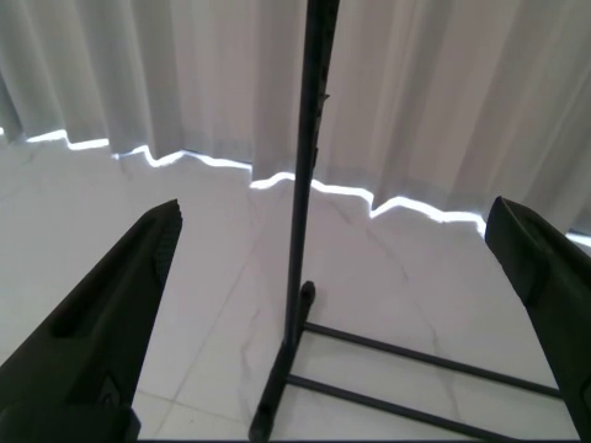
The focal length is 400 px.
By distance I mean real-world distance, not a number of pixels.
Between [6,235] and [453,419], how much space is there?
4.071ft

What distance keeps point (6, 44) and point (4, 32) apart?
38 mm

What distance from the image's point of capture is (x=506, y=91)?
3.582ft

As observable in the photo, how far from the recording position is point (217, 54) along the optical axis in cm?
125.5

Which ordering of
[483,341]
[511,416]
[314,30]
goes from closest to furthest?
[314,30] < [511,416] < [483,341]

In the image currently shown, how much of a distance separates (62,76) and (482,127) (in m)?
1.40

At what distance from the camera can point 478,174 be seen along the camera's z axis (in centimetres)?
125.5

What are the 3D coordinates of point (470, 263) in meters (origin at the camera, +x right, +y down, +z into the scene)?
(0.523, 0.127, 1.177)

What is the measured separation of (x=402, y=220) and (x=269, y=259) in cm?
47.4

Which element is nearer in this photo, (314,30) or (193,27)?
(314,30)

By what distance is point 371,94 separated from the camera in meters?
1.20

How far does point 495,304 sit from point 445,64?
2.213 feet

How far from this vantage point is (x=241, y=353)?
90.3 centimetres

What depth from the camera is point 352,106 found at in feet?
4.08

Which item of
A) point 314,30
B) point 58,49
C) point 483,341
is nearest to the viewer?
point 314,30

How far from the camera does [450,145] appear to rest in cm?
122.7

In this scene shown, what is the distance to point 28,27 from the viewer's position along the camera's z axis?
1339 millimetres

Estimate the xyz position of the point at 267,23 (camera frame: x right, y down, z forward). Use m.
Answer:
(-0.077, -0.559, 1.131)

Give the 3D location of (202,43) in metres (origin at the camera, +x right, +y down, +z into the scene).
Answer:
(-0.290, -0.557, 1.256)

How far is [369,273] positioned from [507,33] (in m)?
0.72

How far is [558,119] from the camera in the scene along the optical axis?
1.06 metres

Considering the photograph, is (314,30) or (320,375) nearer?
(314,30)
